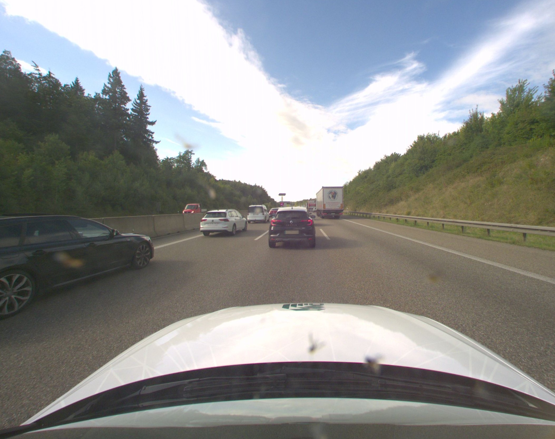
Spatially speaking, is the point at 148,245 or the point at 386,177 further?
the point at 386,177

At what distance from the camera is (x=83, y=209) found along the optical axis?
36.0 m

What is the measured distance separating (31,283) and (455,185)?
31.9 metres

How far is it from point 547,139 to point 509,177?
16.8 ft

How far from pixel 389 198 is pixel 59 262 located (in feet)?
139

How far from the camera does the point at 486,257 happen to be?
698 centimetres

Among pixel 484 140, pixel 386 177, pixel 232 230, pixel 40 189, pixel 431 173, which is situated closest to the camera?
pixel 232 230

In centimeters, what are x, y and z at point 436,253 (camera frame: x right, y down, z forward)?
(515, 107, 782)

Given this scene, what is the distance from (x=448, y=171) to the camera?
31.8 metres

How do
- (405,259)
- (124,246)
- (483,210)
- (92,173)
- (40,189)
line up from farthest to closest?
(92,173), (40,189), (483,210), (405,259), (124,246)

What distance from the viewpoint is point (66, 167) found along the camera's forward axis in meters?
38.4

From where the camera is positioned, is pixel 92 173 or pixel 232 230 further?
pixel 92 173

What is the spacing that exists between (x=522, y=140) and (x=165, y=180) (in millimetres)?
74234

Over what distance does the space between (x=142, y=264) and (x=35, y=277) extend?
8.69 ft

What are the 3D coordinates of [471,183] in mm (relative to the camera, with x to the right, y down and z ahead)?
(19546, -3526, 23815)

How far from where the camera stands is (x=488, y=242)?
31.6 ft

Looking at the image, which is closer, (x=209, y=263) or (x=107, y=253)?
(x=107, y=253)

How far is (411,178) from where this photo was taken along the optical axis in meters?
45.5

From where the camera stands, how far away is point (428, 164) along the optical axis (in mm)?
41240

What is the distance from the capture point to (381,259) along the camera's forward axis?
7.06 m

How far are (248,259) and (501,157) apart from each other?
2876cm

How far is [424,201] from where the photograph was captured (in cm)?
2837

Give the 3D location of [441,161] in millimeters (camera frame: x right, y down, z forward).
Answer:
(22848, -7831, 32990)
